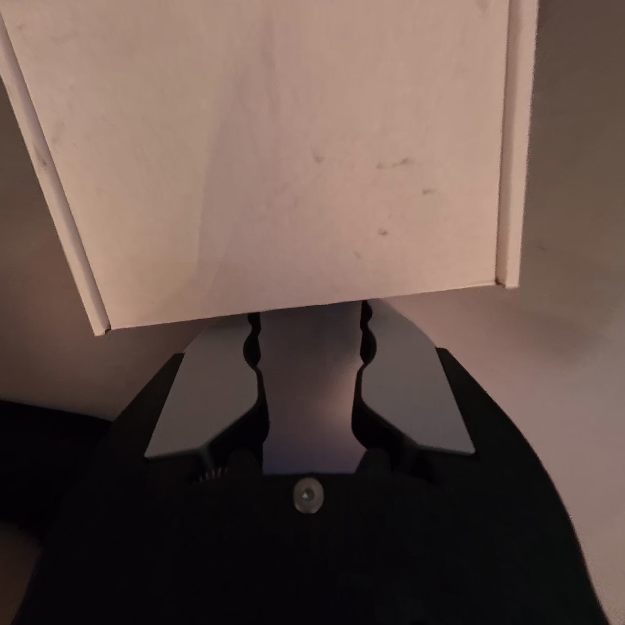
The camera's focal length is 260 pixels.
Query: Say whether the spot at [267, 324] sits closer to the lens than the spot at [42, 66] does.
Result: No.
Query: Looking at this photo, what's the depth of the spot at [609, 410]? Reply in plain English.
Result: Its depth is about 16.4 centimetres.
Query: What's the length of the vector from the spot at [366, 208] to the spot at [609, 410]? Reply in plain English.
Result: approx 20.8 centimetres
